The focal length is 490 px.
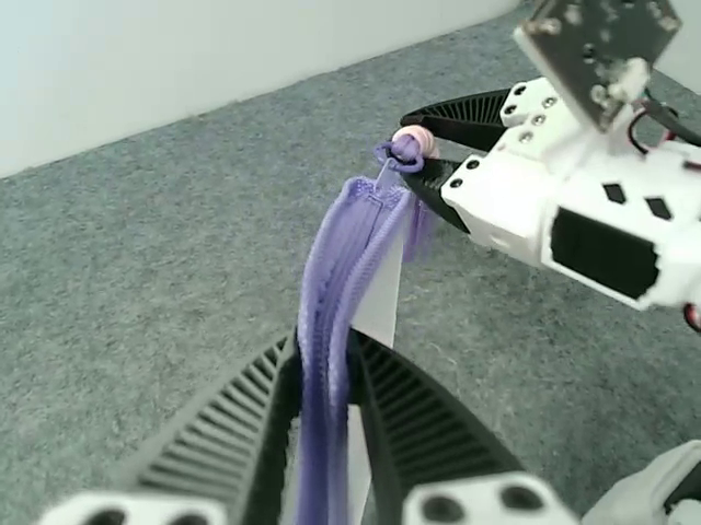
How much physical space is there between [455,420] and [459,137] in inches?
8.49

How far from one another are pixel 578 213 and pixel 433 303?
0.241 m

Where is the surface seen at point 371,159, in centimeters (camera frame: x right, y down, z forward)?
(2.5, -11.4, 53.7)

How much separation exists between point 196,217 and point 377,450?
415mm

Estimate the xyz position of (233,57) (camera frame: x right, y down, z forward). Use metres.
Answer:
(-0.122, -0.219, 0.527)

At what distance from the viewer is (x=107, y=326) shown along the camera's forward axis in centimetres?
39.1

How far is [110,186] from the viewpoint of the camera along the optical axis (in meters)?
0.492

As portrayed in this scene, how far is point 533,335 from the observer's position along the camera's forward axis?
40.7cm

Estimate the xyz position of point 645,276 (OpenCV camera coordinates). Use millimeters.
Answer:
(108, 5, 180)

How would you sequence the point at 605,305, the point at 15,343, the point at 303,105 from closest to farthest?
the point at 15,343 → the point at 605,305 → the point at 303,105

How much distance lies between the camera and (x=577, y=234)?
19.0 cm

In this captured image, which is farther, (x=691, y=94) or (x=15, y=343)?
(x=691, y=94)

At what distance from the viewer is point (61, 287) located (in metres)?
0.414

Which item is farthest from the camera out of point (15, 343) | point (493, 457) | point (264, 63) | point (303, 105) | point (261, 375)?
point (303, 105)

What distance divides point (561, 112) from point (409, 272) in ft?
0.798

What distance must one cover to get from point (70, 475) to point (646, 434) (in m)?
0.397

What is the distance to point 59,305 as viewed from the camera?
1.319ft

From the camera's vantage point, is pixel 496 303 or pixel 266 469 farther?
pixel 496 303

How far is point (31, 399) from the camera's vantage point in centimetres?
35.1

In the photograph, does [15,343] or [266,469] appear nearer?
[266,469]

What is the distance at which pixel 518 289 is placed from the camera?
0.436 meters

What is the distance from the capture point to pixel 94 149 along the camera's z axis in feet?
1.715

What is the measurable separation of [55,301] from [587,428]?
423mm
